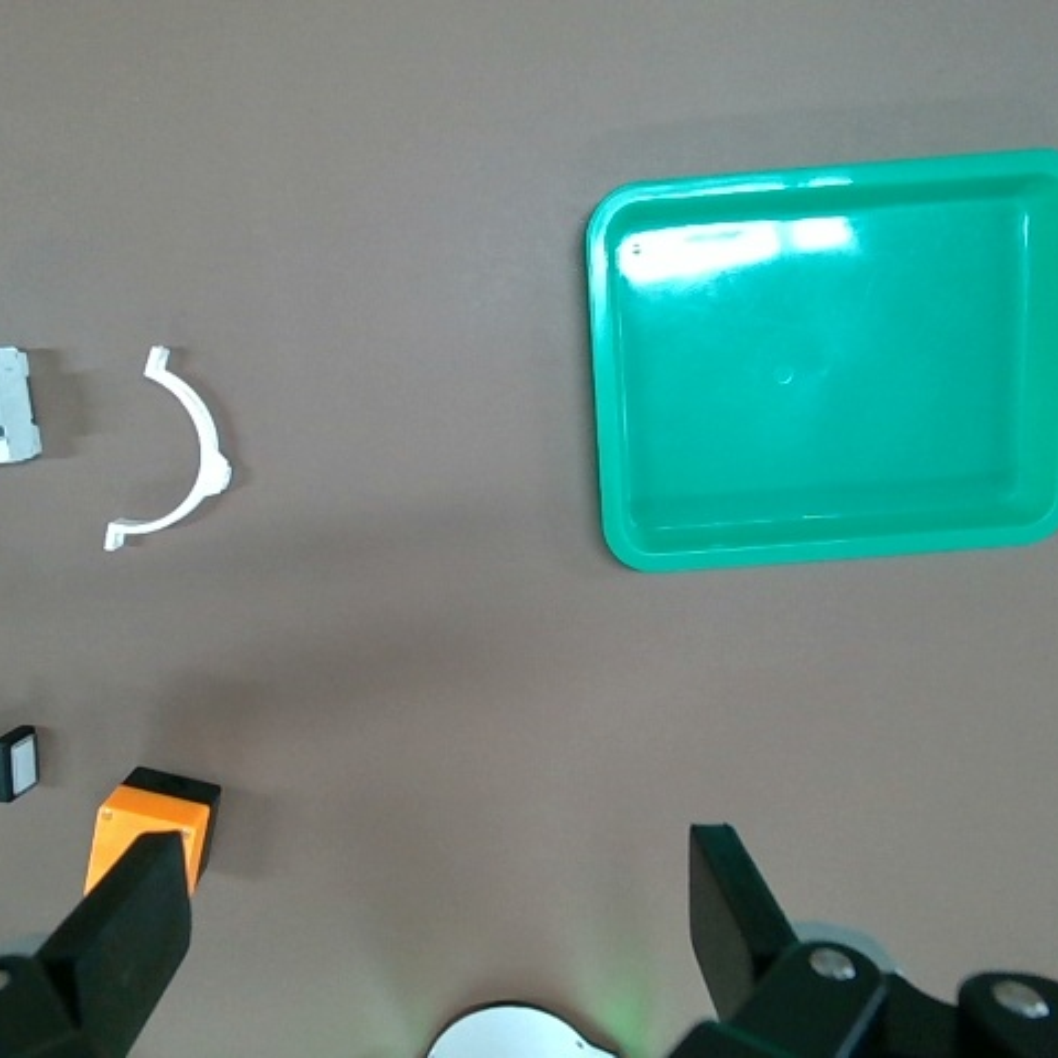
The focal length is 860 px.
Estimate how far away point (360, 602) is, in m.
0.64
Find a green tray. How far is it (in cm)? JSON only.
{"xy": [845, 519], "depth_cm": 61.8}
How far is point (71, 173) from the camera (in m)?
0.58
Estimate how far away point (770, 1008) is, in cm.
9.6
